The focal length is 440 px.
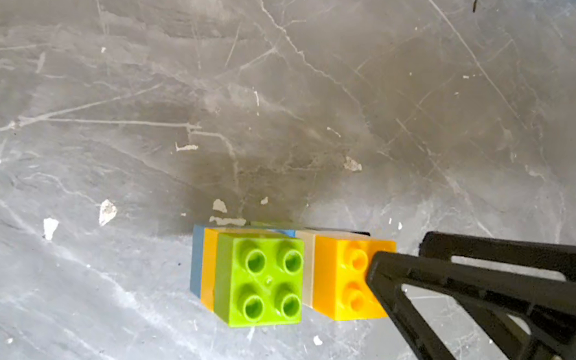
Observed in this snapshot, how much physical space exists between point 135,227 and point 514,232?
0.311 meters

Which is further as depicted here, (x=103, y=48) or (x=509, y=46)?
(x=509, y=46)

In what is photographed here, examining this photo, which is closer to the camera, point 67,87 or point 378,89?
point 67,87

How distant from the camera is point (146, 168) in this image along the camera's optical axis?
0.795 ft

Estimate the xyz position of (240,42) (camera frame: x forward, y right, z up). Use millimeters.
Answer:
(274, -31, 83)

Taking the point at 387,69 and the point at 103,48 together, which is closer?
the point at 103,48

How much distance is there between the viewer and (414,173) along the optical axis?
33.8 centimetres

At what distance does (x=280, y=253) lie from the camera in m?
0.196

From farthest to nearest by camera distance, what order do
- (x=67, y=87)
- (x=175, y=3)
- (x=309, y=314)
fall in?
(x=309, y=314) → (x=175, y=3) → (x=67, y=87)

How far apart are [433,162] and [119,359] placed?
25.5cm

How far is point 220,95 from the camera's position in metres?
0.266

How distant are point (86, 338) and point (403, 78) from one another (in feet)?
0.888

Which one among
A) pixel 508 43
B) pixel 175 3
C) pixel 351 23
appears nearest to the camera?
pixel 175 3

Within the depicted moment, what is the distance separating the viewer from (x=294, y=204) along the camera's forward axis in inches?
11.34

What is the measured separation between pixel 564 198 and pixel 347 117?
0.238m

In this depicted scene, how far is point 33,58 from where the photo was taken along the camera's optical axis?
21.5 cm

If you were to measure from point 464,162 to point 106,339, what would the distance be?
289mm

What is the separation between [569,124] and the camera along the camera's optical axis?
16.93 inches

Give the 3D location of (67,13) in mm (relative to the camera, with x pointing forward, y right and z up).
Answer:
(224, -122, 86)

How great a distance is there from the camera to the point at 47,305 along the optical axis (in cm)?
21.6

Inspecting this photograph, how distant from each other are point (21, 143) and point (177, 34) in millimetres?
105

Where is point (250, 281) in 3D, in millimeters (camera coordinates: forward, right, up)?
(192, -17, -41)

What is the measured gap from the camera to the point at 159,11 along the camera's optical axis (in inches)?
9.79
